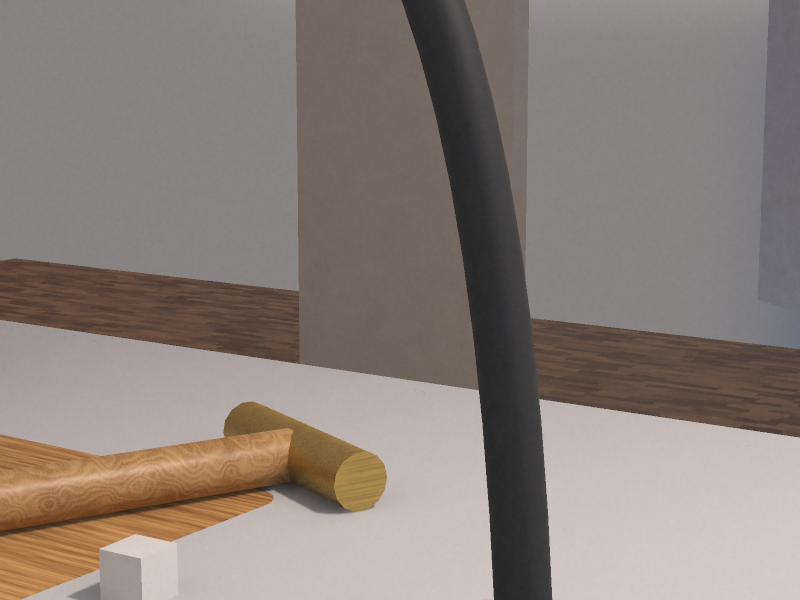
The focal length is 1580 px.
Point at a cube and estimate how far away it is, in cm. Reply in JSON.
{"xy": [138, 569], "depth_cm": 57.2}
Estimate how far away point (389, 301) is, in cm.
328.5
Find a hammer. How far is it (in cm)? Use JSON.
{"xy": [196, 472], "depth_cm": 69.5}
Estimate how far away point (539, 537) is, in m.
0.356
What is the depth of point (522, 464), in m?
0.352
